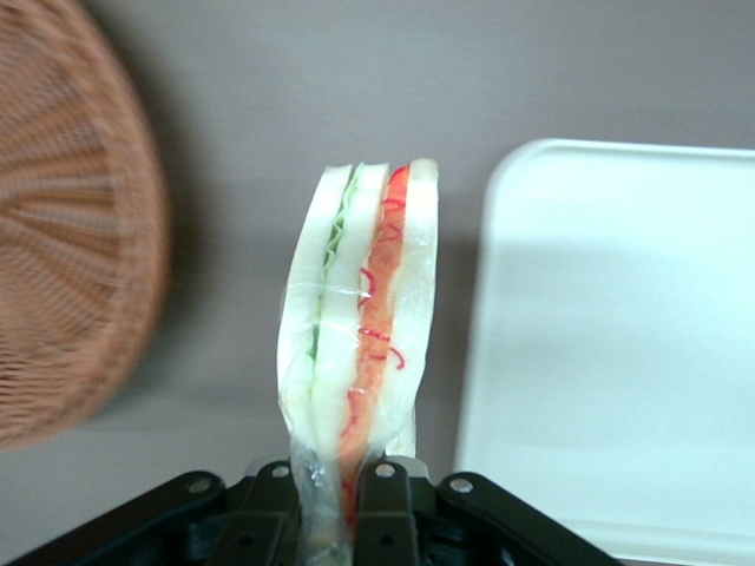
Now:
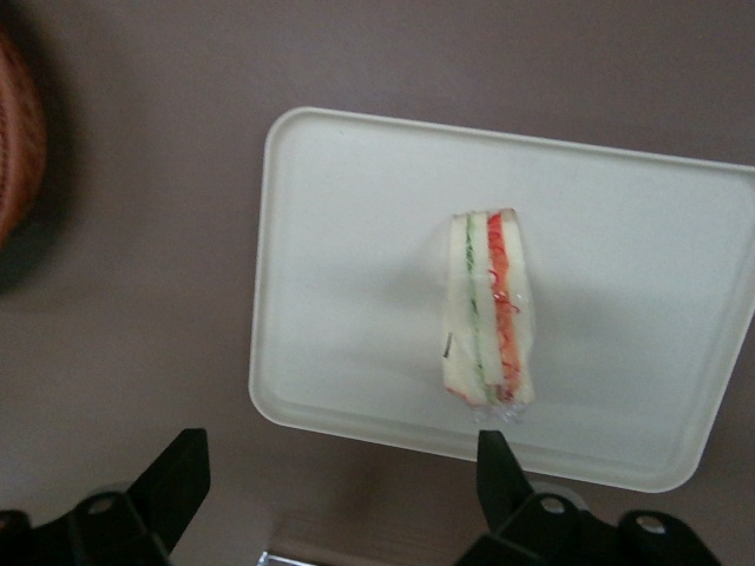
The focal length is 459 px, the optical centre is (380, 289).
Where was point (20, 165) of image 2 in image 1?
[156, 255]
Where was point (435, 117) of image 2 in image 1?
[720, 134]
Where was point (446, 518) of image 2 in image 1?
out of view
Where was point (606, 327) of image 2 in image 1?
out of view
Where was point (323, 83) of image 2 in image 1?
[559, 98]
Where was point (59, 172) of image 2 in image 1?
[177, 246]
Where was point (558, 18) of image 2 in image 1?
out of view
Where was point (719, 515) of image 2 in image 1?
out of view
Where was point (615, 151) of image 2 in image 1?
out of view
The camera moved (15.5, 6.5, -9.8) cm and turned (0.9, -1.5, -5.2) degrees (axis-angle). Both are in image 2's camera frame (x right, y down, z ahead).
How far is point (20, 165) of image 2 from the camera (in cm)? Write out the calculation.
Same point in image 1: (156, 255)
Lens distortion: small
Corrected for the turn = (156, 255) rotated by (-0.9, 1.5, 5.2) degrees = (175, 243)
Shift in x = 175 - 20 = 155 px
Pixels from centre = 175 - 380 = -205 px
Depth = (focal length * move right - pixels from centre * move ahead) / shift = (459 * 15.5 - (-205) * (-9.8)) / 155 = (7114.5 - 2009) / 155 = 5105.5 / 155 = 32.9 cm
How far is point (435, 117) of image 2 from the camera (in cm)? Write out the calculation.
Same point in image 1: (720, 134)
Lens distortion: small
Corrected for the turn = (720, 134) rotated by (-0.9, 1.5, 5.2) degrees = (750, 171)
Shift in x = 750 - 435 = 315 px
Pixels from centre = 750 - 380 = 370 px
Depth = (focal length * move right - pixels from centre * move ahead) / shift = (459 * 15.5 - 370 * (-9.8)) / 315 = (7114.5 - (-3626)) / 315 = 10740.5 / 315 = 34.1 cm
